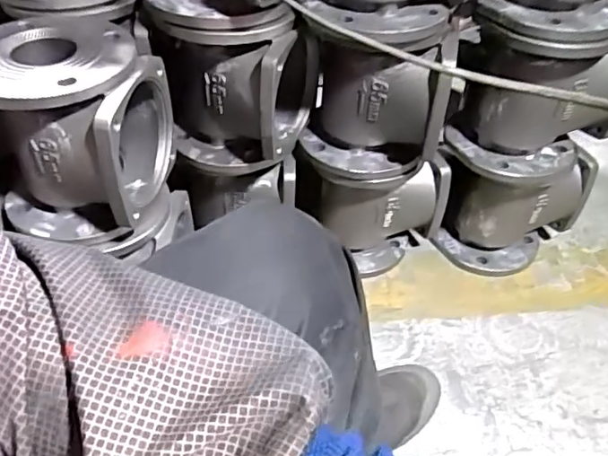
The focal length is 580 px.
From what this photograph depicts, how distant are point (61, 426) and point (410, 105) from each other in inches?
23.12

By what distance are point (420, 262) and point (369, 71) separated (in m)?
0.365

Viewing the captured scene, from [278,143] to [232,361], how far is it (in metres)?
0.508

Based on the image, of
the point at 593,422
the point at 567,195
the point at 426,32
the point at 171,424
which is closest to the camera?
the point at 171,424

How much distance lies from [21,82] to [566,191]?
0.716 meters

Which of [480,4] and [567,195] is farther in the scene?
[567,195]

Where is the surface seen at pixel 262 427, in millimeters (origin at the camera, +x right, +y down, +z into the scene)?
(-16, 75, 218)

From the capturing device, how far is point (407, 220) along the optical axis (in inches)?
34.96

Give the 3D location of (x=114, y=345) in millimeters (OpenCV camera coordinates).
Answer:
(-76, 47, 230)

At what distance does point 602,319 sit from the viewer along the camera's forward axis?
0.857 meters

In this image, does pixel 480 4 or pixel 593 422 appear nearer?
pixel 480 4

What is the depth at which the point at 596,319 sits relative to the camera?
2.818ft

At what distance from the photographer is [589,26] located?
63.6cm

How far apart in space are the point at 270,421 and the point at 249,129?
1.802 feet

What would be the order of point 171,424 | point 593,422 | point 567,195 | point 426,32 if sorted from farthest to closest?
1. point 567,195
2. point 593,422
3. point 426,32
4. point 171,424

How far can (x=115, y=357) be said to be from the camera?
227 mm

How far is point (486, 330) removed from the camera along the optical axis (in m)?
0.837

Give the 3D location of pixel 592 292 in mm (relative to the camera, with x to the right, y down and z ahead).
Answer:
(446, 99, 896)

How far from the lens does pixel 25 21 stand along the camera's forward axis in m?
0.642

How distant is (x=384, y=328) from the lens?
2.746ft

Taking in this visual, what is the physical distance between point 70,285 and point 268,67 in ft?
1.480

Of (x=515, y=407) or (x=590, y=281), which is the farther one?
(x=590, y=281)

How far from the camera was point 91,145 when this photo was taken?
57.9 cm
